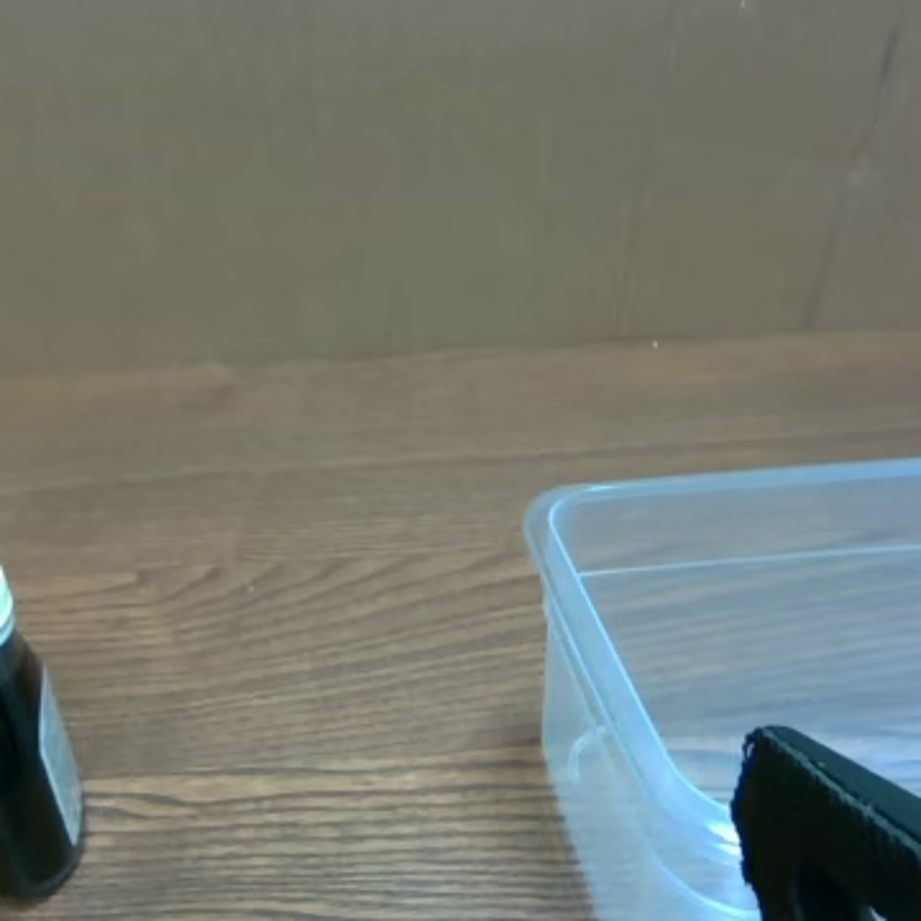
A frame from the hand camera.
> how far is the container seen at (848, 487) away from the gripper tips
Tell me briefly.
About 25.1 centimeters from the container seen at (848, 487).
